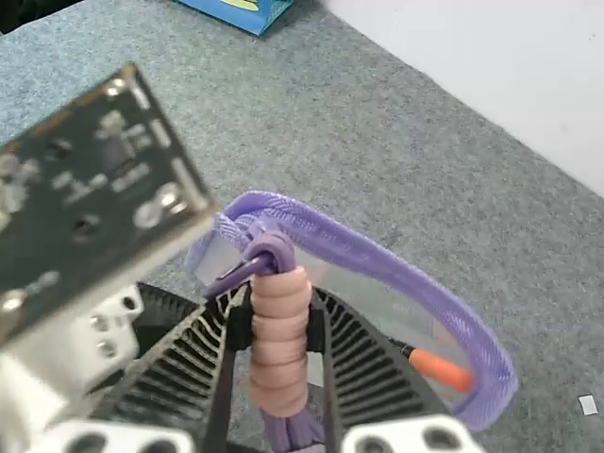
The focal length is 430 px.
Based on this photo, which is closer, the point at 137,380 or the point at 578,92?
the point at 137,380

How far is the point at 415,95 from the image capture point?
1.661 feet

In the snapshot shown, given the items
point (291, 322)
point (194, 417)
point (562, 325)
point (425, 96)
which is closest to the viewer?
point (194, 417)

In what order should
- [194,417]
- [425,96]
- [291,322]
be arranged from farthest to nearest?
1. [425,96]
2. [291,322]
3. [194,417]

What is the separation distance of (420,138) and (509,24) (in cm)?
13.6

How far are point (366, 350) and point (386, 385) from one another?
1.2 cm

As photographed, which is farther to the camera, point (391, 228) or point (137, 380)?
point (391, 228)

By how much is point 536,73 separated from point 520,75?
0.016 metres

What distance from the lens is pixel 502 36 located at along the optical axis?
436mm

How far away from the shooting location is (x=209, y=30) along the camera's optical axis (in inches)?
22.22

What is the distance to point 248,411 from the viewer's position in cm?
33.5

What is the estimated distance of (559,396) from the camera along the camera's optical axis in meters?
0.336

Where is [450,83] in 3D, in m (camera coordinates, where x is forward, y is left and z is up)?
(0.504, -0.179, 0.162)

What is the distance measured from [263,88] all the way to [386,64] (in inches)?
6.13

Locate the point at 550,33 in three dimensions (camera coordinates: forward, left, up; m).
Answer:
(0.402, -0.238, 0.177)

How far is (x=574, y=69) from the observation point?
407 mm

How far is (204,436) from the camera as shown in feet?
0.255

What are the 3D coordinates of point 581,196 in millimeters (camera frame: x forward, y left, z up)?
(432, -286, 26)

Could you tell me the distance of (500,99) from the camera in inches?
18.64

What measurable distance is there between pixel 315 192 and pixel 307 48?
0.221 metres

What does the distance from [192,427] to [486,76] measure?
0.495 metres

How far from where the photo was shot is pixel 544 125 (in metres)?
0.455
